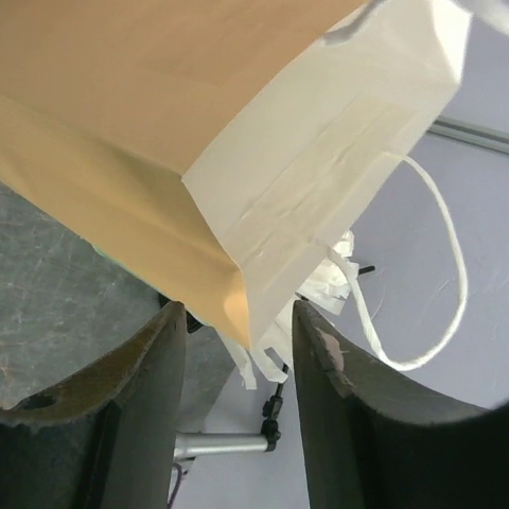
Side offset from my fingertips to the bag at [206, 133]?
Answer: Left: 0.3 inches.
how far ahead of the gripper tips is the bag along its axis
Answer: 1.0 inches.
